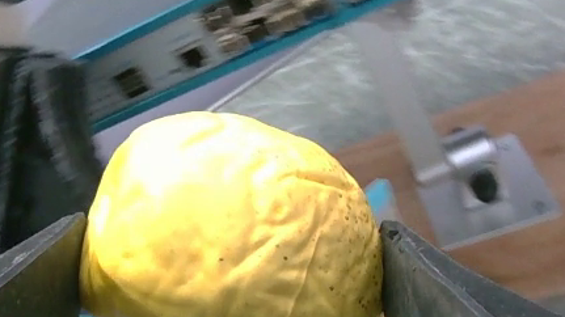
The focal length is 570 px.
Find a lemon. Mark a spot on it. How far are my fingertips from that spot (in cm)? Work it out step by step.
Where the fingertips would meet: at (233, 232), depth ≈ 14.9 cm
Lemon: at (233, 249), depth ≈ 11.4 cm
Forward = object depth - fingertip depth = 11.4 - 14.9 = -3.5 cm
Right of the fingertips ≈ 0.1 cm
Down from the fingertips ≈ -0.1 cm
Straight-line distance = sqrt(forward^2 + right^2 + down^2) = sqrt((-3.5)^2 + 0.1^2 + (-0.1)^2) = 3.5 cm
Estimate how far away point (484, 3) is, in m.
0.695
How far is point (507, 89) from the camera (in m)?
0.584
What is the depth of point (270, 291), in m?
0.114
